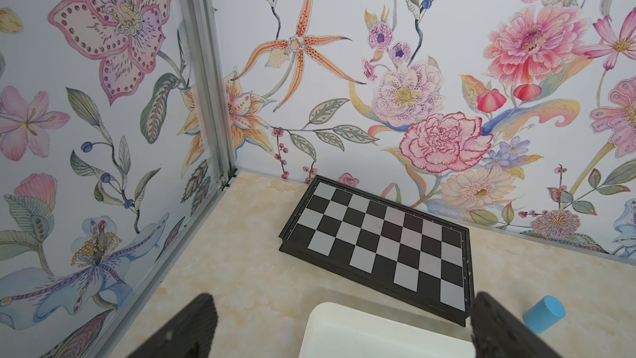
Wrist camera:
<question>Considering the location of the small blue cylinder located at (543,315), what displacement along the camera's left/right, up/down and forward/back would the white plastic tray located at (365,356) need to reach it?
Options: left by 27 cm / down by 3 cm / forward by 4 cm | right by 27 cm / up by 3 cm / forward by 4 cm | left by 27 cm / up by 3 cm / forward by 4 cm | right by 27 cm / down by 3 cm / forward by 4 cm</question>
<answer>right by 27 cm / up by 3 cm / forward by 4 cm</answer>
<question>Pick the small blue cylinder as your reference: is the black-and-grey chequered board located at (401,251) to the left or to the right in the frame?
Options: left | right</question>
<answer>left</answer>
